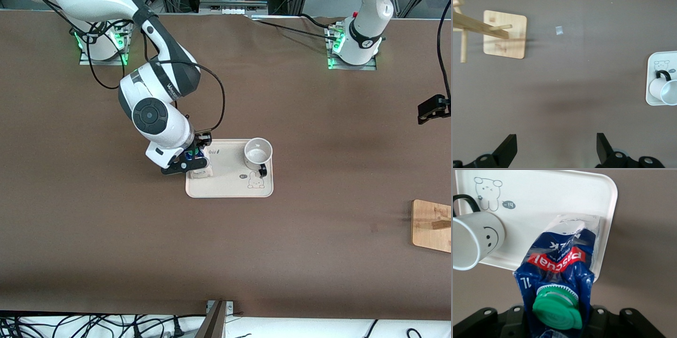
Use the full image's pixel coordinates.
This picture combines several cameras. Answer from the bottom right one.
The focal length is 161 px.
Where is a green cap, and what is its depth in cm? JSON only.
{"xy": [557, 305], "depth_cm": 9.8}
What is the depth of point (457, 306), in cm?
44.0
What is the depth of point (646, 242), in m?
0.297
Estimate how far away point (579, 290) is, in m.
0.106
